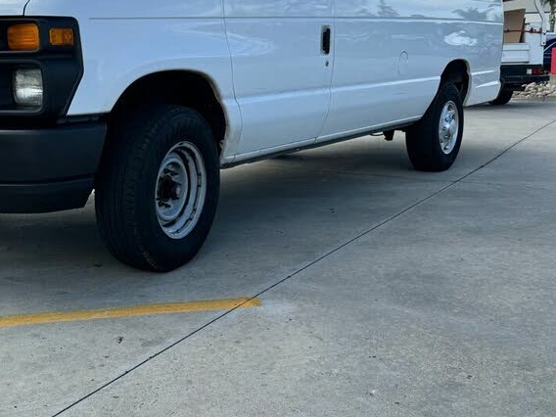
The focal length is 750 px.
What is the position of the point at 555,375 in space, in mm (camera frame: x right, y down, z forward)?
(1082, 652, 3059)

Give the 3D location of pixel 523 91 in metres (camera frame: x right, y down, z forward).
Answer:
(5.80, -2.80, 18.23)

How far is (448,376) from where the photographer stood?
300 cm

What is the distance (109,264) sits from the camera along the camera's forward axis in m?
4.27

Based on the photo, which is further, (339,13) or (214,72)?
(339,13)

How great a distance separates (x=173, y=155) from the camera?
4.06 m

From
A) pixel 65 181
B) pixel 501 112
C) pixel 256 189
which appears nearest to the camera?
pixel 65 181

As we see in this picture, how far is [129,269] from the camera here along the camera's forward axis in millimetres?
4168

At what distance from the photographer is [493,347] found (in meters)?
3.28

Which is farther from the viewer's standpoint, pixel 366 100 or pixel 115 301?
pixel 366 100

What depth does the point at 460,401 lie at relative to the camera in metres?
2.81

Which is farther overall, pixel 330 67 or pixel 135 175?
pixel 330 67

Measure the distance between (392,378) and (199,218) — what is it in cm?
169

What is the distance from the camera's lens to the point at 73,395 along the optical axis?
8.94 feet

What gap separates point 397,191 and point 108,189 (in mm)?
3420

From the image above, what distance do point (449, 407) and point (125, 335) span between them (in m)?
1.39

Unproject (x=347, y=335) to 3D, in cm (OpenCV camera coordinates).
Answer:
(30, 56, 335)

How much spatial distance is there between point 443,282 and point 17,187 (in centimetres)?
227

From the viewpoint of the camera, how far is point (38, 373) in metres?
2.89

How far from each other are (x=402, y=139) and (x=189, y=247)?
6.30m

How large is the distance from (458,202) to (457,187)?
2.16 feet

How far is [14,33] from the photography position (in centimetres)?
319

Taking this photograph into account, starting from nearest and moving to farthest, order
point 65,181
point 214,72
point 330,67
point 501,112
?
point 65,181, point 214,72, point 330,67, point 501,112
